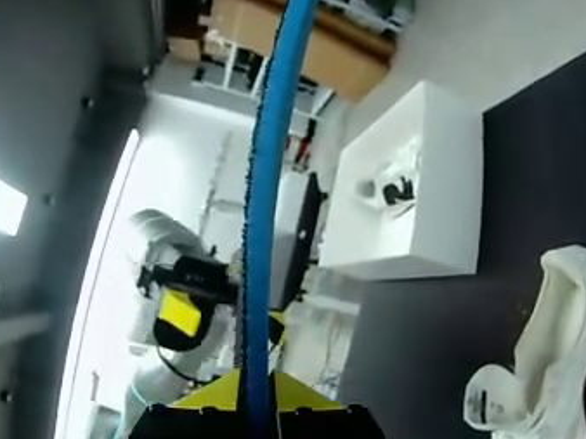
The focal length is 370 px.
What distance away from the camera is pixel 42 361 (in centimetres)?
388.3

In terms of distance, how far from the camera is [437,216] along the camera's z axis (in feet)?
1.72

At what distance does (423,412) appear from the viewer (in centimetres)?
53.0

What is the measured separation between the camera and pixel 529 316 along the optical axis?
402mm

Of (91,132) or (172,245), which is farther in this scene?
(91,132)

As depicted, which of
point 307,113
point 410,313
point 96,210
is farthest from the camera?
point 307,113

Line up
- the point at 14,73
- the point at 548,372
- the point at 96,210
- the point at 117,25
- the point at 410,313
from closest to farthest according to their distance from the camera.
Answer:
the point at 548,372 < the point at 410,313 < the point at 14,73 < the point at 117,25 < the point at 96,210

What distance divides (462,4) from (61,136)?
4560 mm

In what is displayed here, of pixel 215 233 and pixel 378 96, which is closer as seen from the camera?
pixel 378 96

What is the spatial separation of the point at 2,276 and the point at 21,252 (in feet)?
1.51

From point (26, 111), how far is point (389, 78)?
11.990 ft

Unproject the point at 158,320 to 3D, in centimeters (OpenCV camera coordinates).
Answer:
(-14.5, 10.9, 36.9)

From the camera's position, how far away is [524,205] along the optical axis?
46.8 cm

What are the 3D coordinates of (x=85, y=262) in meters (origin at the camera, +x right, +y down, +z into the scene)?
(-2.736, 0.551, 4.301)

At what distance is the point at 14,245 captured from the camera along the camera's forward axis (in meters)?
3.40

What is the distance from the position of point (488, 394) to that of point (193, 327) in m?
0.28

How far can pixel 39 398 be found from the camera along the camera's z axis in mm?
3760

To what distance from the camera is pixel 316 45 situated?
3220 millimetres

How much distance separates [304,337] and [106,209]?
3.06 metres

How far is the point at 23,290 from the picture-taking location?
3759mm

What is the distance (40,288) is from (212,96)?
363.2cm

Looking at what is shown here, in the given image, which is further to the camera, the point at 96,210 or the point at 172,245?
the point at 96,210

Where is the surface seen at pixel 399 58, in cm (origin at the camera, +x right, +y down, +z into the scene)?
(98.1, -145.6, 300.7)
